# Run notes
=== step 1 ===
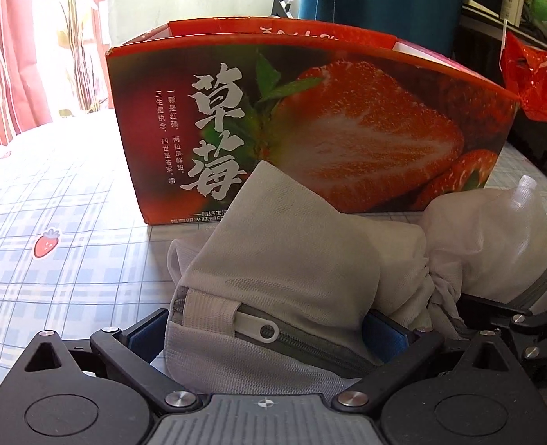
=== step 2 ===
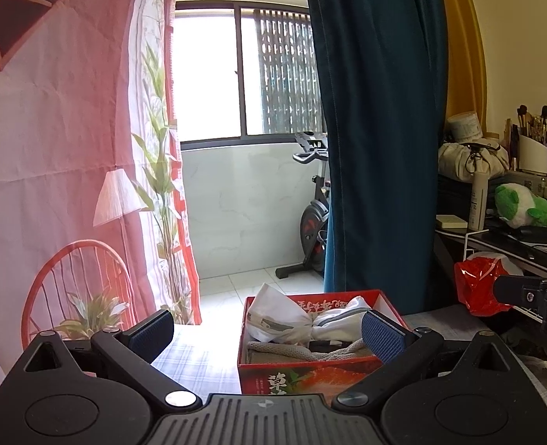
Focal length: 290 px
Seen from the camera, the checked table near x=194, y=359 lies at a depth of 60.3 centimeters.
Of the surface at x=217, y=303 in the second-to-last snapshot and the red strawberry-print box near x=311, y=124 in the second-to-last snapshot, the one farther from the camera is the red strawberry-print box near x=311, y=124 in the second-to-last snapshot.
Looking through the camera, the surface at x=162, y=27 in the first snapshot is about 24.6 centimeters away.
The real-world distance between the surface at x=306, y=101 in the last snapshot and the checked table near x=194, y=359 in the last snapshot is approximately 231.3 centimeters.
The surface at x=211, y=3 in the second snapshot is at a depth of 186.3 centimeters.
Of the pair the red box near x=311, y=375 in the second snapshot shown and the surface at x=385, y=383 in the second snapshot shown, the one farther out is the red box near x=311, y=375 in the second snapshot shown.
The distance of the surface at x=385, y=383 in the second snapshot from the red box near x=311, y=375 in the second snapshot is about 40.2 centimeters.
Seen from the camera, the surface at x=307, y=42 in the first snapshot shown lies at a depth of 13.4 centimeters.
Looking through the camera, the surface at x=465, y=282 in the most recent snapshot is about 53.1 centimeters away.
